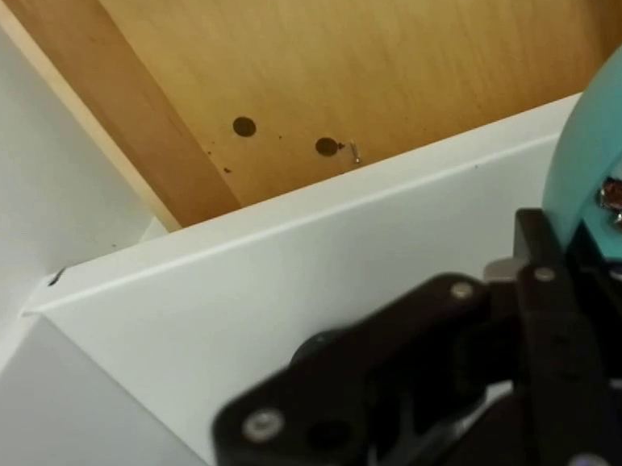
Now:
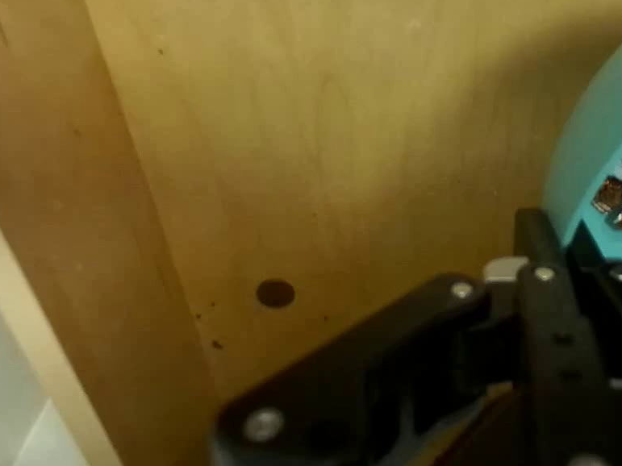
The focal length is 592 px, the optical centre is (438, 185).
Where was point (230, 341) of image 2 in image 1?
[233, 165]
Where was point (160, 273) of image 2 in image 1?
[171, 121]
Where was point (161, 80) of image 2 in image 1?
[132, 7]
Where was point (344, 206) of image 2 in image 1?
[256, 57]
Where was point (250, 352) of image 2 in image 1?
[248, 171]
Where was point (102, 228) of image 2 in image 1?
[121, 87]
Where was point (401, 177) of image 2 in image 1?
[279, 28]
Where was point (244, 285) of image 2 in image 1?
[225, 125]
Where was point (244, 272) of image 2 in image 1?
[221, 116]
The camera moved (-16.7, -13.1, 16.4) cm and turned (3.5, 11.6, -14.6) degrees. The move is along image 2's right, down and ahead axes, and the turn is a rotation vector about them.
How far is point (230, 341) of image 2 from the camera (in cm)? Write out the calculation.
In image 1: (233, 165)
Lens distortion: small
With the camera's turn undone = (233, 165) rotated by (-3.5, -11.6, 14.6) degrees = (97, 129)
Shift in y = 129 − 341 = -212 px
Pixels from centre = 129 − 185 = -56 px
Depth = (focal length × move down − pixels from centre × move ahead) / shift = (592 × (-13.1) − (-56) × 16.4) / (-212) = (-7755.2 − (-918.4)) / (-212) = -6836.8 / (-212) = 32.2 cm
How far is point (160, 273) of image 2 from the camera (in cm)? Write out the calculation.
In image 1: (171, 121)
Lens distortion: small
With the camera's turn undone = (171, 121) rotated by (-3.5, -11.6, 14.6) degrees = (39, 63)
Shift in y = 63 − 273 = -210 px
Pixels from centre = 63 − 185 = -122 px
Depth = (focal length × move down − pixels from centre × move ahead) / shift = (592 × (-13.1) − (-122) × 16.4) / (-210) = (-7755.2 − (-2000.8)) / (-210) = -5754.4 / (-210) = 27.4 cm
